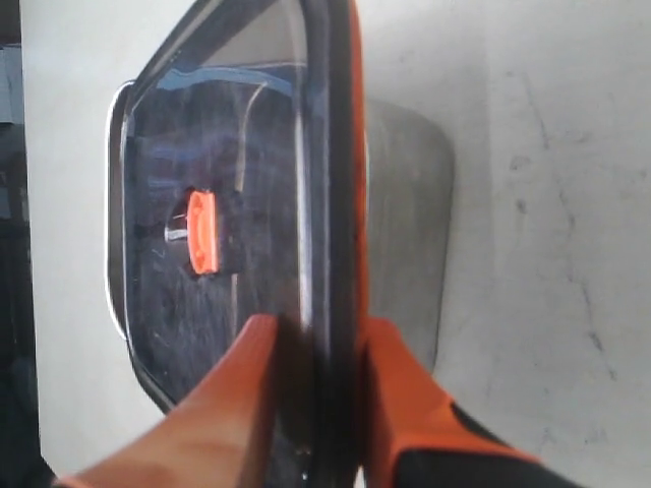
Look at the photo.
What's the camera's distance to the spot at 401,466? Report lengths in mm. Digits only.
Answer: 63
What is the depth value of the spot at 83,363? Report lengths in mm. Digits only.
Answer: 547
Need depth of the spot at 277,355 from the camera. Report lengths in mm. Digits only.
Answer: 100
what is distance of the spot at 548,159 to the camera
Report lengths in mm. Digits only.
Answer: 164
